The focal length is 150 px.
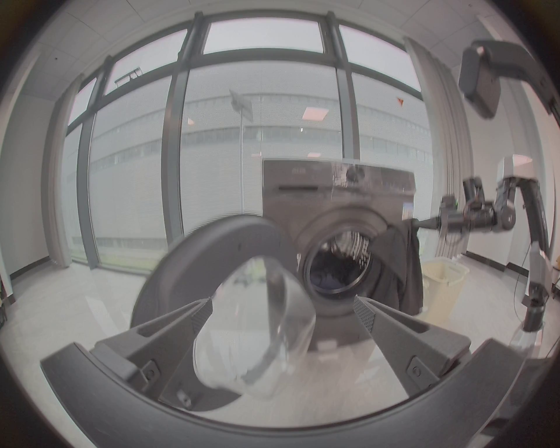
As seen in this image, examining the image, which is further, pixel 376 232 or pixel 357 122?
pixel 357 122

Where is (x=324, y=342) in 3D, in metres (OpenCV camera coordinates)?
(0.207, 0.551, 0.571)

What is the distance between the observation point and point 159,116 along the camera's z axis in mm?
887

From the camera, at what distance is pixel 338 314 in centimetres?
54.3

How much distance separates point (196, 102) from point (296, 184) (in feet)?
4.454

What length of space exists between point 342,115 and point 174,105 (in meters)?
1.436

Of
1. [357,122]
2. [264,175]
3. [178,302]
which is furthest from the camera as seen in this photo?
[357,122]

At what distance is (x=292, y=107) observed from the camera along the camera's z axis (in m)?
1.076

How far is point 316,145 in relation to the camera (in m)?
1.140

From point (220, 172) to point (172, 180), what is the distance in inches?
15.71

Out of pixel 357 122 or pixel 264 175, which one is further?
pixel 357 122

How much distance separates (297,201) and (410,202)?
0.456 m

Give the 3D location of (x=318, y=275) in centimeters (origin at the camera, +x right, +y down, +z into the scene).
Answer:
(18.6, 25.7, 70.7)

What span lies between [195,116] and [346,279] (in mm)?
1635

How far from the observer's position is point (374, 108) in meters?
1.074

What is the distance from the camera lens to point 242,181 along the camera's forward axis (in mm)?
1148

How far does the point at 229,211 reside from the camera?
3.880 feet

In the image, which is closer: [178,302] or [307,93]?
[178,302]

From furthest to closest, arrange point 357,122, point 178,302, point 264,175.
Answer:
point 357,122 > point 264,175 > point 178,302

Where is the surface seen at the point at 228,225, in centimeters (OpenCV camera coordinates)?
(-7.7, 0.3, 21.7)

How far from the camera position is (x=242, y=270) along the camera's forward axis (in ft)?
0.824

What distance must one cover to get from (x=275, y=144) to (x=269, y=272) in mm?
1089

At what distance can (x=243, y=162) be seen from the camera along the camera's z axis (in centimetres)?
112.9
